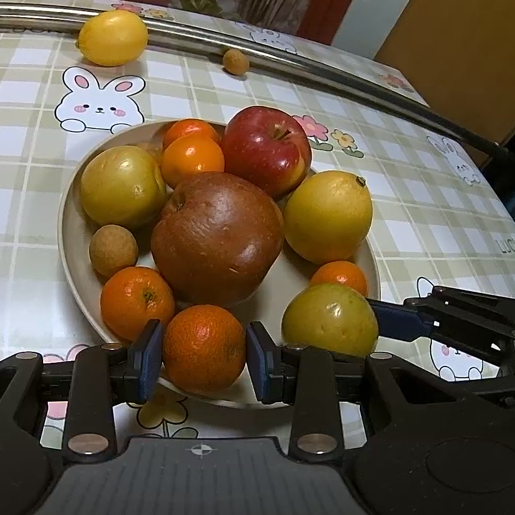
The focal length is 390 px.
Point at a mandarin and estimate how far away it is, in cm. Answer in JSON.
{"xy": [203, 348], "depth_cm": 12.7}
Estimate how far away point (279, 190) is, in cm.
21.6
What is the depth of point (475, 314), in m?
0.155
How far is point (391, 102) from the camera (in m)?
0.443
